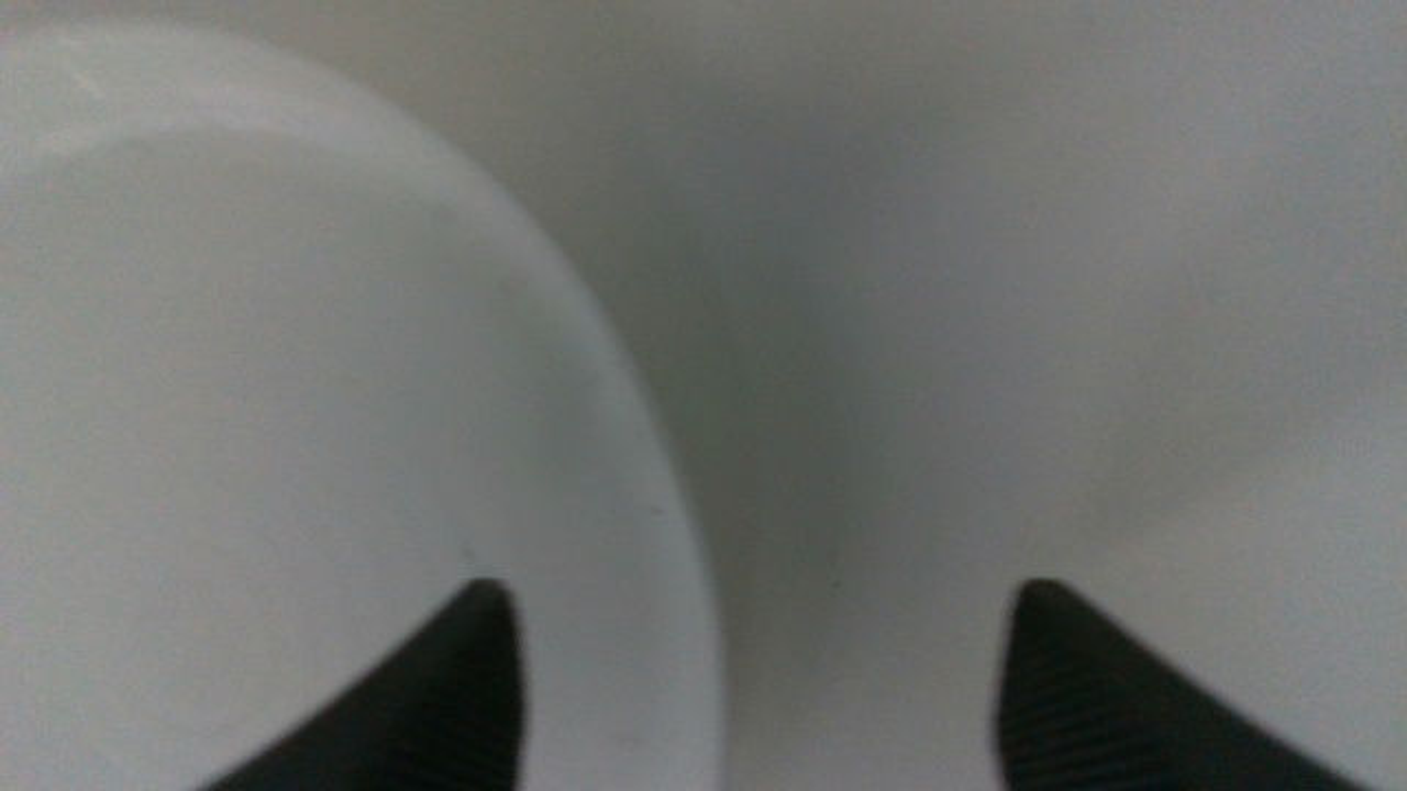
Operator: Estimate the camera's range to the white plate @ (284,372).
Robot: 0.159m
